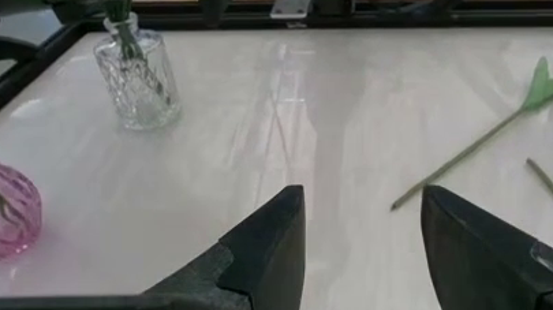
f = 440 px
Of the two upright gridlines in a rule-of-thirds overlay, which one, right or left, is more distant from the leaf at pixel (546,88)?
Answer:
left
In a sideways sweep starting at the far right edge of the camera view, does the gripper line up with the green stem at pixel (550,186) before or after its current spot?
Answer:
before
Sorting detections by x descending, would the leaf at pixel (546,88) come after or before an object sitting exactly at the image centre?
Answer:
before
